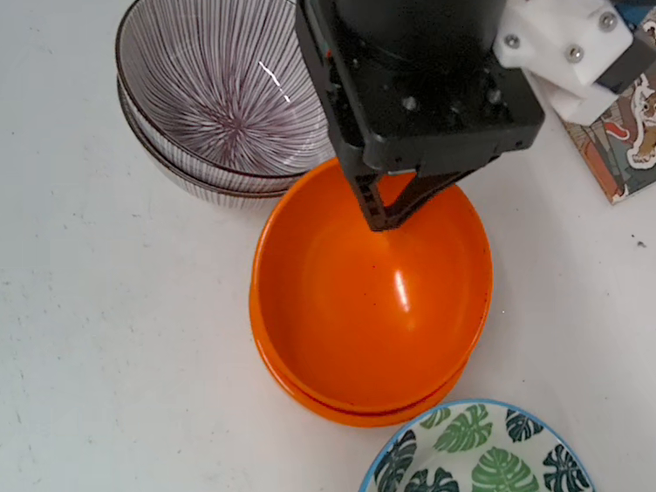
- Does the spot at pixel x=413, y=433 appear deeper in the image than the spot at pixel x=58, y=220? Return JSON.
- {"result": false}
- What is the distance between the camera and the spot at pixel x=29, y=133, in metres? Return JSON.
- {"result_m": 0.352}
- What's the range from the camera to the spot at pixel x=129, y=194, in metres? Return JSON.
- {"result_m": 0.349}
- What distance is the spot at pixel x=359, y=43 from the camera at, in metres? Return JSON.
- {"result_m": 0.192}
- I'd like the distance from the camera to the spot at pixel x=7, y=157. I need it in metres. Return JSON.
- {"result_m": 0.344}
- i need the depth for the spot at pixel x=99, y=160
I need it in metres. Return JSON.
- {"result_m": 0.354}
